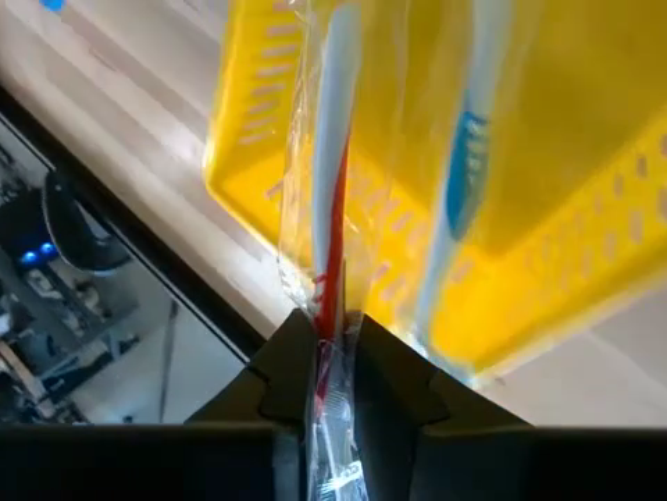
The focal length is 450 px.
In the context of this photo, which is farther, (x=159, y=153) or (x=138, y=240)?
(x=138, y=240)

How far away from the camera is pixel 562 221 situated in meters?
0.141

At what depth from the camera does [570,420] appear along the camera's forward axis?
19.4 centimetres

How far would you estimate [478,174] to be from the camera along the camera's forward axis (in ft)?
0.377

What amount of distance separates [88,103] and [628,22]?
0.347 meters

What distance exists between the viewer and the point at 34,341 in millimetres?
2155

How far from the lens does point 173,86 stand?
0.248 m

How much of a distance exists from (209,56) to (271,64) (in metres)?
0.100

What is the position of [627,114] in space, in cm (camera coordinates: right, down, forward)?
(7.5, -3.5, 12.1)

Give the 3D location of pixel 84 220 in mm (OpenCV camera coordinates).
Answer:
(-219, -26, 377)

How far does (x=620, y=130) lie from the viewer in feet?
0.406

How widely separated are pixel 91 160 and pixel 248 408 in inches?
15.93

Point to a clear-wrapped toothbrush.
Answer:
(328, 209)

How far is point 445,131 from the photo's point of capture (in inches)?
5.99

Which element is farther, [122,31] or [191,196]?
[191,196]

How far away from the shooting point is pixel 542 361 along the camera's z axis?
0.187 m
